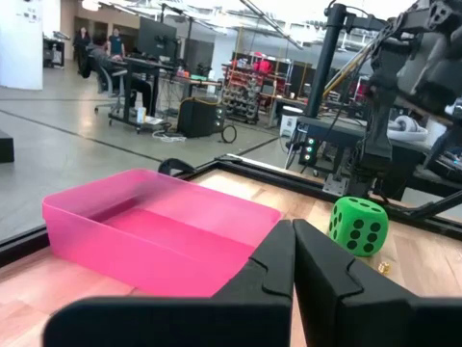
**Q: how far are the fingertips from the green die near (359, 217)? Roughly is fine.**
approx 42 cm

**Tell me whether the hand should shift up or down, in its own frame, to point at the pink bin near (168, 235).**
Move the gripper down.

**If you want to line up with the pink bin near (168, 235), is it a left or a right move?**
That's left.

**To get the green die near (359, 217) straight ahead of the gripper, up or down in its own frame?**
Move down.

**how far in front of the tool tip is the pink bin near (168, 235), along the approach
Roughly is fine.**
That'd be 31 cm.

